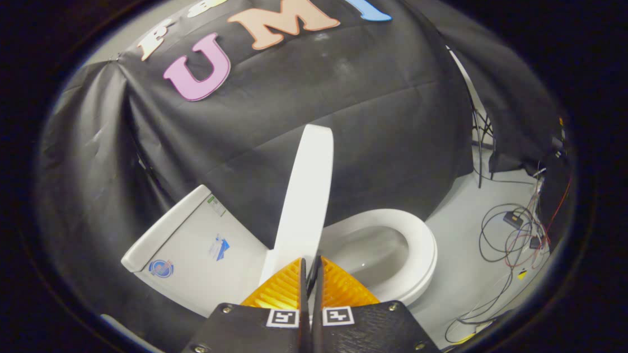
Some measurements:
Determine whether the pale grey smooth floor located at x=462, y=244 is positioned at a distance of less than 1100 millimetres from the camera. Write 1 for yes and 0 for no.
1
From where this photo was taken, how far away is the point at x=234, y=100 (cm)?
58.3 centimetres
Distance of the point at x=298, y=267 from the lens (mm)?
116 millimetres
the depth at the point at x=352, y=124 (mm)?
609 millimetres
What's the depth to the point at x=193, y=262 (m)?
0.273 metres
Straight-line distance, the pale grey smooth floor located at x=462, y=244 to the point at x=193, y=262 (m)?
0.887 metres
